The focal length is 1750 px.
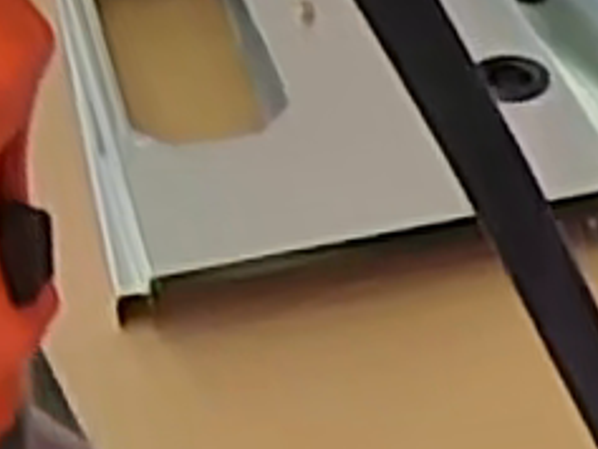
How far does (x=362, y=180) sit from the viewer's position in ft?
1.809

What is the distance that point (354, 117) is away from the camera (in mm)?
570

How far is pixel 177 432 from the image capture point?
49.9cm

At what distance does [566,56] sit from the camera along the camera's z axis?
24.58 inches

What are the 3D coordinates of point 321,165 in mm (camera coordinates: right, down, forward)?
(7, -19, 552)

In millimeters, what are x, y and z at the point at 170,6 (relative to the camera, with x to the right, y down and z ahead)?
(-49, -83, 682)

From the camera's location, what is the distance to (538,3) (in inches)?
25.06

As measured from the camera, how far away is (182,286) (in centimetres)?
50.4

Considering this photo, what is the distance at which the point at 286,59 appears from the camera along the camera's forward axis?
592 mm

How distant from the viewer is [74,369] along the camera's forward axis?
511 mm

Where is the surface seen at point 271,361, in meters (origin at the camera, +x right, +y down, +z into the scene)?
(-0.008, 0.039, 0.503)

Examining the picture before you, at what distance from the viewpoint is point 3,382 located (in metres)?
0.172
